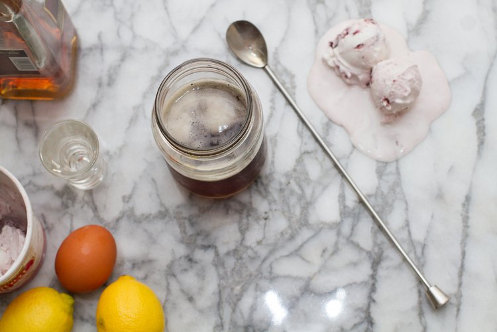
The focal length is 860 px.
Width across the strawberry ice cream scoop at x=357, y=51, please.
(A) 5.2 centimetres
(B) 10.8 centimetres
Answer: A
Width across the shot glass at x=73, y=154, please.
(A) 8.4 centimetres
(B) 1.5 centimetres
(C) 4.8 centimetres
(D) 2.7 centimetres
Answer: C
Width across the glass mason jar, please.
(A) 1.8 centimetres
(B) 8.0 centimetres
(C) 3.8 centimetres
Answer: B
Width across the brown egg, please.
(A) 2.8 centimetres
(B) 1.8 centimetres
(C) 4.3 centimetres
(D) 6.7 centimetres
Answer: C
